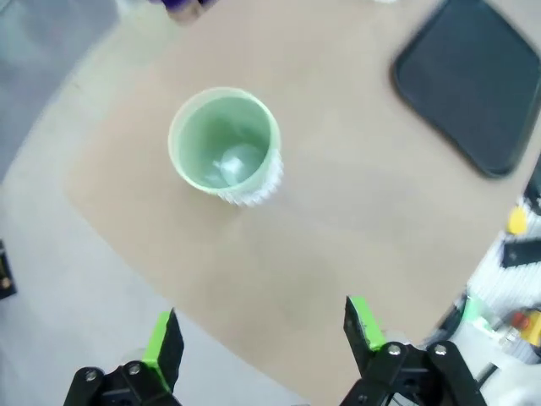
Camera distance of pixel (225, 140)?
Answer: about 35.2 cm
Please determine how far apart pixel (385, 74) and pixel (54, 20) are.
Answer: about 195.9 cm
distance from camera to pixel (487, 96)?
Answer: about 37.8 cm
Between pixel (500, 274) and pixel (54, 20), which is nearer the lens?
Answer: pixel (500, 274)
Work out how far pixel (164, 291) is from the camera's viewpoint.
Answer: about 39.1 cm
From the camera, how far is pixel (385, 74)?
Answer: about 38.5 cm
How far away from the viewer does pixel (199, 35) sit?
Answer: about 39.2 cm
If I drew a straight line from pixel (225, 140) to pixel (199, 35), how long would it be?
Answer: about 18.4 cm
